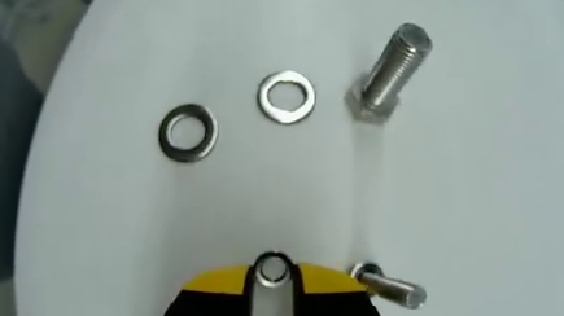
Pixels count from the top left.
The large bolt at column 374, row 95 is the target. Which way does the outer steel washer at column 287, row 117 have to move in the image to reach it, right or left? right
For grasp planning: is the width of the outer steel washer at column 287, row 117 more than 20 mm? Answer yes or no. yes
